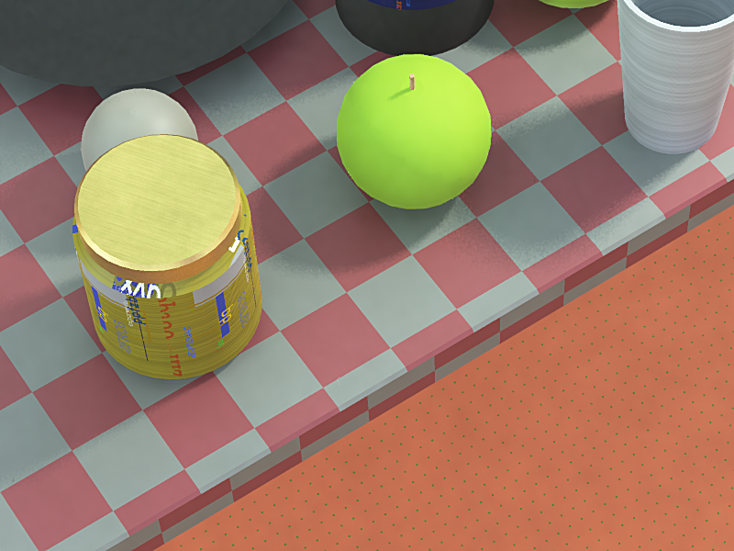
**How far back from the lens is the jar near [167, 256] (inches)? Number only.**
43.5

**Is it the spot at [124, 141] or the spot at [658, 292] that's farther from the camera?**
spot at [658, 292]

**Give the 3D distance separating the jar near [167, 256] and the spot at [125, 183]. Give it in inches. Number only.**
1.9

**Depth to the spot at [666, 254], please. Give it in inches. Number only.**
79.1

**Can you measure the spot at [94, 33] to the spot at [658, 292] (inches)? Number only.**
31.6

